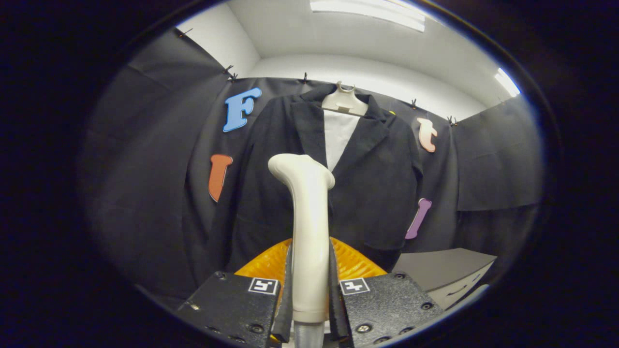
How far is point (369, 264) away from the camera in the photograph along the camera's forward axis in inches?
3.20

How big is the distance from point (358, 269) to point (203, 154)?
0.637m

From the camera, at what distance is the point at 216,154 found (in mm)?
503

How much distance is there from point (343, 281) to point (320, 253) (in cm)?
3.7

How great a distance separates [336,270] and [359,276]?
16 millimetres

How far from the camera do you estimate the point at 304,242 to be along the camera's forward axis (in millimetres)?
102

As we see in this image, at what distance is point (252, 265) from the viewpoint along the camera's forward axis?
0.079 metres

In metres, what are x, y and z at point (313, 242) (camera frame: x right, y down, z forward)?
(-0.001, 0.054, 0.102)

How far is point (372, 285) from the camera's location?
53 millimetres

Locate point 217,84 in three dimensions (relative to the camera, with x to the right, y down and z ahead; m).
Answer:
(-0.487, -0.531, 0.526)

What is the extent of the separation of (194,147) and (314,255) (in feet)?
2.120

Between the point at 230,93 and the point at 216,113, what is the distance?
0.539ft

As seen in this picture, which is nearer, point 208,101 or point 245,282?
point 245,282

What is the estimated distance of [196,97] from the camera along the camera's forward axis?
1.430ft

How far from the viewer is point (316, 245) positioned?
0.100m

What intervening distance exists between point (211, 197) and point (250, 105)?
1.489 ft

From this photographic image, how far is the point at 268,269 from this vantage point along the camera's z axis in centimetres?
7.8

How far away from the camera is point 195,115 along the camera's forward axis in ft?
1.518

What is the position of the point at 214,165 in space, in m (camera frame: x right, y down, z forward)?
(-0.371, -0.047, 0.494)
